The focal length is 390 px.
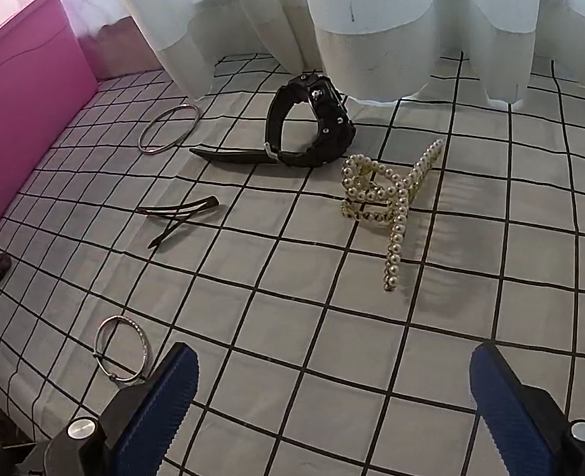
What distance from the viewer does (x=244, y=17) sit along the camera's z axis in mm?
397

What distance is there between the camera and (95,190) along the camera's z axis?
0.356m

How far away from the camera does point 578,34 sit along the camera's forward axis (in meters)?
0.238

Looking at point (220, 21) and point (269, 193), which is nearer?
point (269, 193)

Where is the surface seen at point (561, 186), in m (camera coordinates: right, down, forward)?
(0.182, -0.037, 0.219)

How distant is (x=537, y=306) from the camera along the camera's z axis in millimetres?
182

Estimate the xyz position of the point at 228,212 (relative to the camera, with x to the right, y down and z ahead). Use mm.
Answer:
(-47, -19, 285)

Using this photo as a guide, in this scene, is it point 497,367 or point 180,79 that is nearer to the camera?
point 497,367

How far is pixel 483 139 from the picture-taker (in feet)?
0.859

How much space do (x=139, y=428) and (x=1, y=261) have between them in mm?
373

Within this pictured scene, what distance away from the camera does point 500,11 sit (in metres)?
0.220

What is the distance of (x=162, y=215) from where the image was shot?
30.0cm

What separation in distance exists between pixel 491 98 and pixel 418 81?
0.208ft

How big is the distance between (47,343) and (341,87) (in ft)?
1.074

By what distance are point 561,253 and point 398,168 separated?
12.7 cm

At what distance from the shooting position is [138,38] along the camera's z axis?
46.7 centimetres

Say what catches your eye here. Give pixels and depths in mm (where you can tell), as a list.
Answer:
- dark hair clip [180,215]: 298 mm
- black watch [304,122]
- silver bangle [123,349]
- dark hair tie [0,267]

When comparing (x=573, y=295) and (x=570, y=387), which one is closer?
(x=570, y=387)
